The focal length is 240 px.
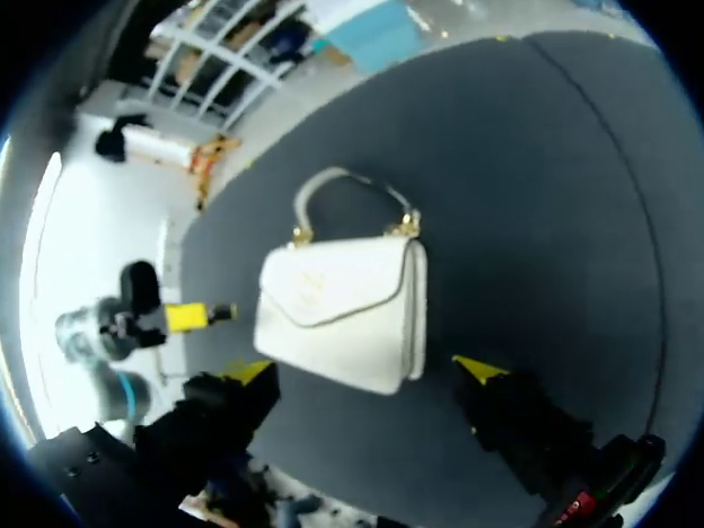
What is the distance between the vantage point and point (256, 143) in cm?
221.3

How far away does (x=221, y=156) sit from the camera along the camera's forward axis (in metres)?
2.809

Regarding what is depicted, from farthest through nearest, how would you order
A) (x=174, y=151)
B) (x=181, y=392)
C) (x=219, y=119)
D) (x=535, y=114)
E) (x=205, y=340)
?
(x=219, y=119)
(x=174, y=151)
(x=181, y=392)
(x=205, y=340)
(x=535, y=114)

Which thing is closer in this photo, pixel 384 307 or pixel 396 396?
pixel 384 307

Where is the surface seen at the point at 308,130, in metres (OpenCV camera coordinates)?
(-0.081, -0.242, 0.383)

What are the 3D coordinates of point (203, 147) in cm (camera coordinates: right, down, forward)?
(-202.4, -159.4, 252.7)

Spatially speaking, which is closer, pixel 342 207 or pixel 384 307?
pixel 384 307

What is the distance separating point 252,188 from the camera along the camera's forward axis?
1.542ft

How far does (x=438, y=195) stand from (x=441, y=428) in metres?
0.242

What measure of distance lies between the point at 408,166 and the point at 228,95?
13.652ft

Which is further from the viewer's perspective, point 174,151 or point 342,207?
point 174,151

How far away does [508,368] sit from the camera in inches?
6.54

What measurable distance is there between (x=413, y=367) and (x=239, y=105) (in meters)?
3.688

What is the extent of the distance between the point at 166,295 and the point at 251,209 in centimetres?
237.0

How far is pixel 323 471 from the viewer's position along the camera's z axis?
0.276m

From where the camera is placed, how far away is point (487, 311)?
0.616 feet

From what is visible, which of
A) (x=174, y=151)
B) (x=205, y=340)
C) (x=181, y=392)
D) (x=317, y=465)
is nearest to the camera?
(x=317, y=465)

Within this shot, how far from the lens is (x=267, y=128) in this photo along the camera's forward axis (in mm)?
2138

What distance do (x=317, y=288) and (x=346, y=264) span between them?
0.130ft

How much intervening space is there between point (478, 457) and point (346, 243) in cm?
26.3

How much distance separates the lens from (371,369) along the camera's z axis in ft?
0.608

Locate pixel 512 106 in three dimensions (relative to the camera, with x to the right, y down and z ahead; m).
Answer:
(0.179, -0.183, 0.183)

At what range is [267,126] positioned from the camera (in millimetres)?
2151
